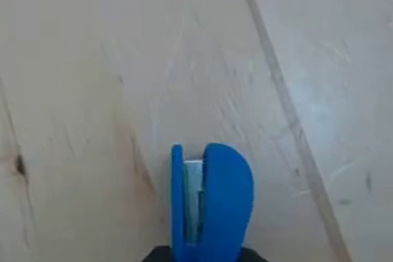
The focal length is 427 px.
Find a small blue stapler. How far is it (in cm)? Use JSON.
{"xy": [207, 221], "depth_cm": 9.9}
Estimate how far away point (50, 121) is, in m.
0.119
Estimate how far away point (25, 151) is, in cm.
12.0
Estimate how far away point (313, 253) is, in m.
0.114
